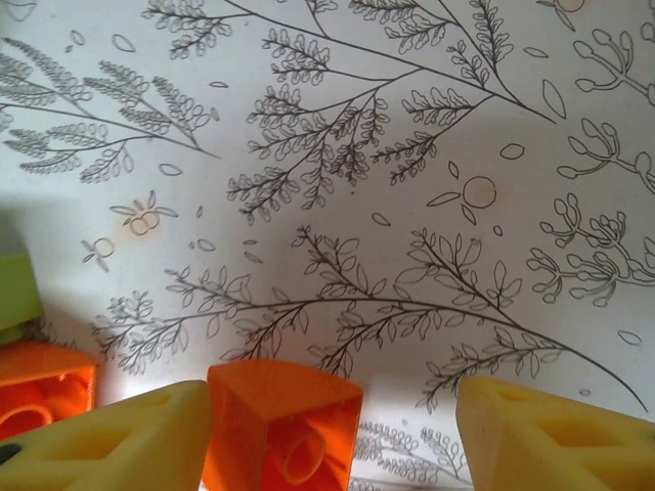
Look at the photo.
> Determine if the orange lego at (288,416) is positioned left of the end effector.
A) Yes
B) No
A
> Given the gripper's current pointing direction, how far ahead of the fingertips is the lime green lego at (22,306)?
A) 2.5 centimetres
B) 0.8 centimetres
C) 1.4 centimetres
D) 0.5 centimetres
A
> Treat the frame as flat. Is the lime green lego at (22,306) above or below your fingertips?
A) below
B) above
B
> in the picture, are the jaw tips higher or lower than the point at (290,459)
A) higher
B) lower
A
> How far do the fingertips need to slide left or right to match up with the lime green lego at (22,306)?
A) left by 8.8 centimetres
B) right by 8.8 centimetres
A
